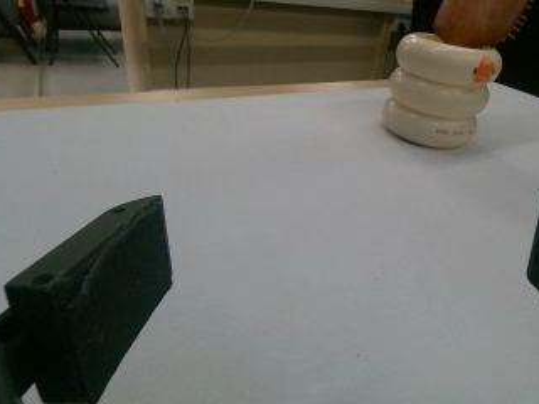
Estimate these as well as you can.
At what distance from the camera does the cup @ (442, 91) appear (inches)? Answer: The cup @ (442, 91) is at a depth of 13.8 in.
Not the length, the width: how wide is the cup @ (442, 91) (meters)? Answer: The physical width of the cup @ (442, 91) comes out to 0.096 m.
